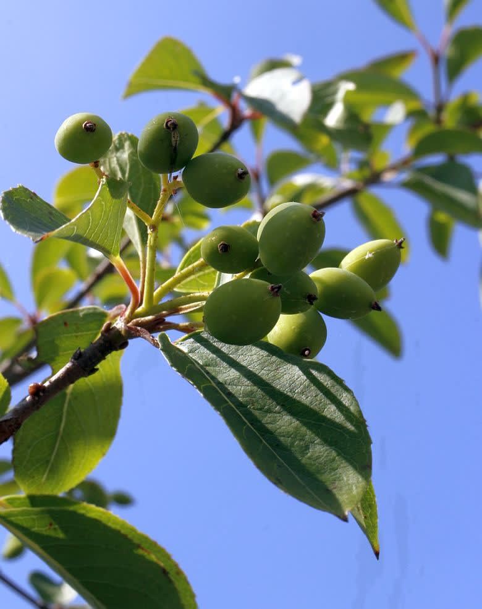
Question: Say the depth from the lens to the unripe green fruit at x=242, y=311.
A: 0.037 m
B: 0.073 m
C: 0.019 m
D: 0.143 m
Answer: D

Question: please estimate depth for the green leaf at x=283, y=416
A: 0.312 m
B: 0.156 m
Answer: B

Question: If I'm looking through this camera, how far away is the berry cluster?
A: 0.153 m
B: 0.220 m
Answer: A

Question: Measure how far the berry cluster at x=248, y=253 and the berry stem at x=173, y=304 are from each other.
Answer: 0.018 m.

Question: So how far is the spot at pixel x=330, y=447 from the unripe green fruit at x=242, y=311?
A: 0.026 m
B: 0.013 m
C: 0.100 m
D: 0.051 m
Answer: A

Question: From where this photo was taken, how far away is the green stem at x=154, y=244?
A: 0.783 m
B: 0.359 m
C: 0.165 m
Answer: C

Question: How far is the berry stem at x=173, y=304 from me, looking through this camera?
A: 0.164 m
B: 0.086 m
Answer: A

